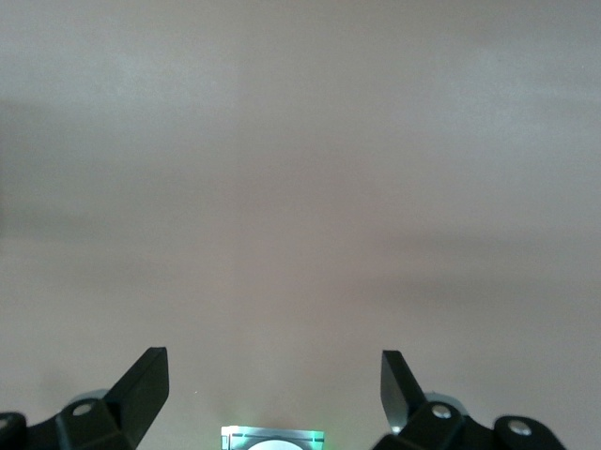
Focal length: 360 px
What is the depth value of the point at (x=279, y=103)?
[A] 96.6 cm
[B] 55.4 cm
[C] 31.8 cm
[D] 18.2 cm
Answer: B
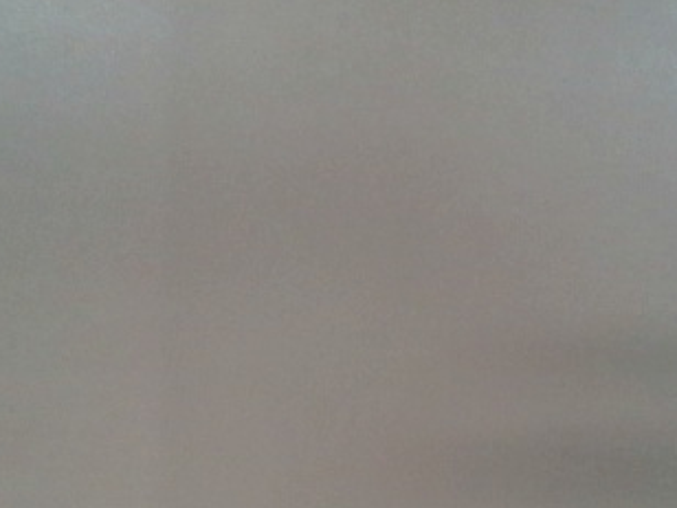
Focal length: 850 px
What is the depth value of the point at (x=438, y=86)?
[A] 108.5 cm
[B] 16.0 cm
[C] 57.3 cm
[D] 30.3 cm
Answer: C
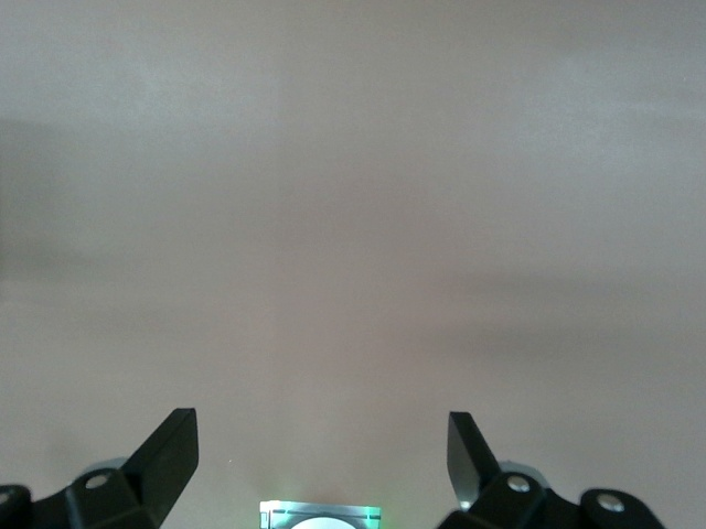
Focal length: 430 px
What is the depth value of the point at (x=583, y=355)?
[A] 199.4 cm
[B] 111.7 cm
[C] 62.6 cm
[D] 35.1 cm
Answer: C
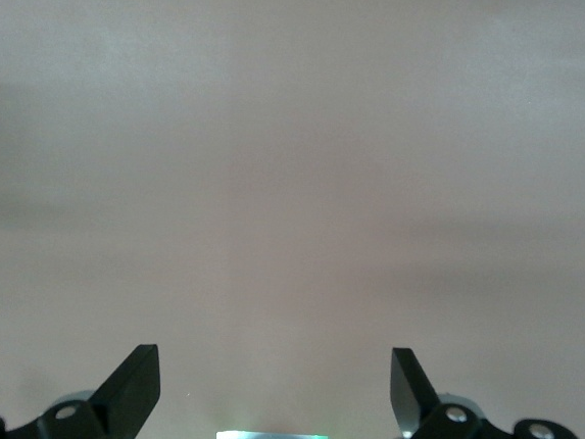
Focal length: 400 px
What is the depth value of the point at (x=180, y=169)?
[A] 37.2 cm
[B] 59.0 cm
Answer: B
